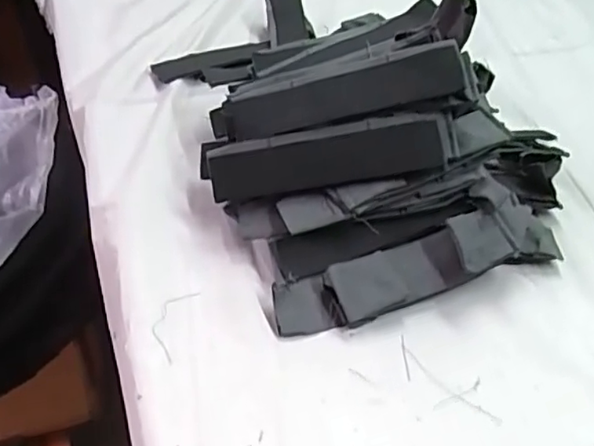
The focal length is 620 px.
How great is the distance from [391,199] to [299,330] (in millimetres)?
129

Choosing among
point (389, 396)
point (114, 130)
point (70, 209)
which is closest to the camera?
point (389, 396)

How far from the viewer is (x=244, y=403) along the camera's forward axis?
1.335 feet

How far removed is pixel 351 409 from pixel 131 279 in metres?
0.194

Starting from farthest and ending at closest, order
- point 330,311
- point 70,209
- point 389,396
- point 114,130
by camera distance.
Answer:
point 70,209
point 114,130
point 330,311
point 389,396

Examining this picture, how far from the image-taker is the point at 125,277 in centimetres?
48.0

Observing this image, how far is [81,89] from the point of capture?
708 mm

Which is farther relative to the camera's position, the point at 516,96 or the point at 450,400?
the point at 516,96

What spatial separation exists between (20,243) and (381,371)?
0.607 metres

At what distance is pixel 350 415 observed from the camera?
40.6 cm

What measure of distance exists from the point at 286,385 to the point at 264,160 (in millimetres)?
181

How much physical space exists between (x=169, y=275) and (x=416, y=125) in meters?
0.226

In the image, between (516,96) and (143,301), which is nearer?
(143,301)

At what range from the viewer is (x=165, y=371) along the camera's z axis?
0.423 metres

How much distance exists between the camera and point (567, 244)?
543mm

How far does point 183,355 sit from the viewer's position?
43.3 cm

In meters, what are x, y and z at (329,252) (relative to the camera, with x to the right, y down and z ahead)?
(0.026, 0.023, 0.493)

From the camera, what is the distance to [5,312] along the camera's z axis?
82.0 centimetres

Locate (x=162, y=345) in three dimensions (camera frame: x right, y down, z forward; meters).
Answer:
(-0.094, 0.086, 0.437)

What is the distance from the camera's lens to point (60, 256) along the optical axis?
86.9 cm

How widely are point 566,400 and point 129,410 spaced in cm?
29.8

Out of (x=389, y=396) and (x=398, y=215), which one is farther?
(x=398, y=215)

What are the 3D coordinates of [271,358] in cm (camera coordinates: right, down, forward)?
(-1.8, 9.6, 43.8)
